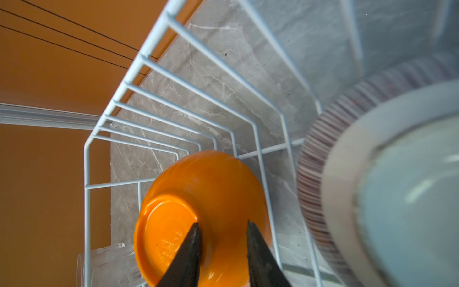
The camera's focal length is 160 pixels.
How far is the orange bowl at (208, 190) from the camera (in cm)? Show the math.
Physical span ≈ 8.9 cm
Opposite edges: (138, 218), (268, 218)
Span in the image = 268 - 138 = 130 px
Distance from the camera = focal length · physical span / span in the image = 160 · 8.9 / 130 = 11.0 cm
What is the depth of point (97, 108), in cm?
56.0
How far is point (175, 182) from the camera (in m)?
0.10
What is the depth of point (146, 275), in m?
0.10
